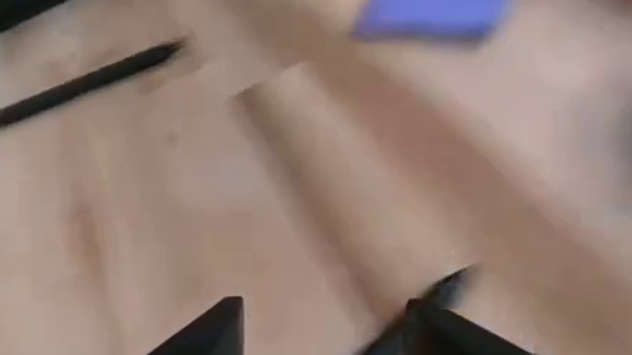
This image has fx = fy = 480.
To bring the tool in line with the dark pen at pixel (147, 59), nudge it left.
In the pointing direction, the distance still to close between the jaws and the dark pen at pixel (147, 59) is 0.23 metres.
